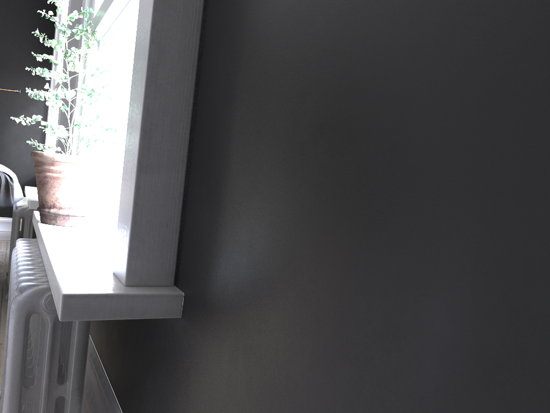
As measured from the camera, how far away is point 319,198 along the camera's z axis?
0.74 m

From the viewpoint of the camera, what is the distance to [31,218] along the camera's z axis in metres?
4.07

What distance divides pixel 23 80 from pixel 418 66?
756 cm

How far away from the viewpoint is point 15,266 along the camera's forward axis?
1.98 meters

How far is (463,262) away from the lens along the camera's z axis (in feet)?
1.63

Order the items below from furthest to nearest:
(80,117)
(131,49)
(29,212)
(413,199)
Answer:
(29,212) > (131,49) > (80,117) > (413,199)

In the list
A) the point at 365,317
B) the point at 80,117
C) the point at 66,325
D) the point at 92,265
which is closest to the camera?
the point at 365,317

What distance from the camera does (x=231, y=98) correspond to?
3.53 feet

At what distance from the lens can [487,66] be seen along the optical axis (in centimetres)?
49

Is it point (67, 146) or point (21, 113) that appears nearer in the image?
point (67, 146)

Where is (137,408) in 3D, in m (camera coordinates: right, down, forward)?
(-0.46, 0.64, 1.58)

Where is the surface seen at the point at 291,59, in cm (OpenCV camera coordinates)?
(3, -28, 85)

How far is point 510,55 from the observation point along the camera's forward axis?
18.4 inches

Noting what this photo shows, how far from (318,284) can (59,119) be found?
11.4ft

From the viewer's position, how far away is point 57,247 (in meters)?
1.72

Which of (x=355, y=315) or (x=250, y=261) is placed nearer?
(x=355, y=315)

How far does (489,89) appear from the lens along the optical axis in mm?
485

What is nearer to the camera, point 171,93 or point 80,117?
point 171,93

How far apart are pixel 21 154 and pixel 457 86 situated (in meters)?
7.57

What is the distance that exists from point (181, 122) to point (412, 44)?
2.67ft

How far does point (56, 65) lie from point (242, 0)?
1665 millimetres

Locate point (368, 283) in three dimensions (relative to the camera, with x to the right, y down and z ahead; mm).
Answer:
(122, 88, 624)

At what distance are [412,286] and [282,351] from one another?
32 cm
